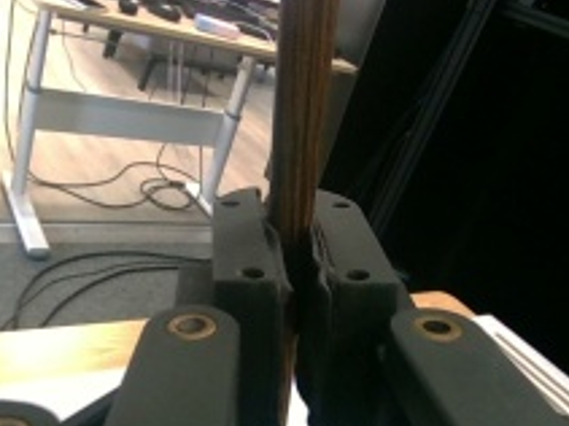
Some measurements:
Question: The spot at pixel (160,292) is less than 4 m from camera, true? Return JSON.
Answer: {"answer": true}

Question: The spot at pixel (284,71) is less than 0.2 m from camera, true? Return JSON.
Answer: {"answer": true}

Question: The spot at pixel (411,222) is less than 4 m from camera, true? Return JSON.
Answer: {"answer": true}

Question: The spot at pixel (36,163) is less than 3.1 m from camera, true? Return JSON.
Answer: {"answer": true}

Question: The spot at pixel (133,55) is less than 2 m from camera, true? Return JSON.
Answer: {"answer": false}

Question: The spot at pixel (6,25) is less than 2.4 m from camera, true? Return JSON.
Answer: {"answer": false}

